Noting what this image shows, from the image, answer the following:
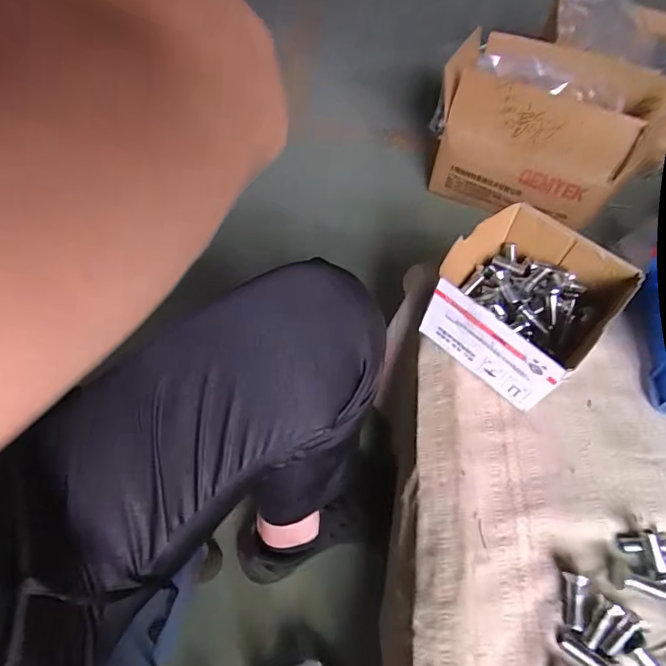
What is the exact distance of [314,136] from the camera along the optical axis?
140.0cm

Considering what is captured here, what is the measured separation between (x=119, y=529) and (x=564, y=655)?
330mm

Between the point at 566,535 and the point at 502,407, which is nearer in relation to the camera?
the point at 566,535

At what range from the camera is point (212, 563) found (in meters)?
0.583

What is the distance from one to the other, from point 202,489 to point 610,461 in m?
0.345

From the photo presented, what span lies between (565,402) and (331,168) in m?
0.902

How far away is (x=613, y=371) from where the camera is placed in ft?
1.452

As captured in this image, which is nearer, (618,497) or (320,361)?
(320,361)

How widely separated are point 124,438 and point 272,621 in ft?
1.246

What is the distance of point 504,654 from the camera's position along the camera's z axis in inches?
12.04

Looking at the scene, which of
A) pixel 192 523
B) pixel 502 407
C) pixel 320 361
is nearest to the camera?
pixel 320 361

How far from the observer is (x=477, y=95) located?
0.892 meters

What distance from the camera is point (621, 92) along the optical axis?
933 mm

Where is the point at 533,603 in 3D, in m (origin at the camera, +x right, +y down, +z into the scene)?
(0.147, 0.198, 0.327)

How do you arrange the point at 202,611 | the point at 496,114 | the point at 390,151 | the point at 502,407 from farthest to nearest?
1. the point at 390,151
2. the point at 496,114
3. the point at 202,611
4. the point at 502,407

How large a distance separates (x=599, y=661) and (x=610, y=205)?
1096mm

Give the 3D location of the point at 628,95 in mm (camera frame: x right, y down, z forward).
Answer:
(619, -496, 934)

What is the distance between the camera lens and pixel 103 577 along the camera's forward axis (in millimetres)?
333

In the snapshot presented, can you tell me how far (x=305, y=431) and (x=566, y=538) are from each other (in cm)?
22.4

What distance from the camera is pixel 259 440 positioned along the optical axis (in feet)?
1.091

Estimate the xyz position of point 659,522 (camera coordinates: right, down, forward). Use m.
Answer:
(0.264, 0.153, 0.360)

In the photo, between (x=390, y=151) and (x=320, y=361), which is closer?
(x=320, y=361)

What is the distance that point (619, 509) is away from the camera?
0.365 metres
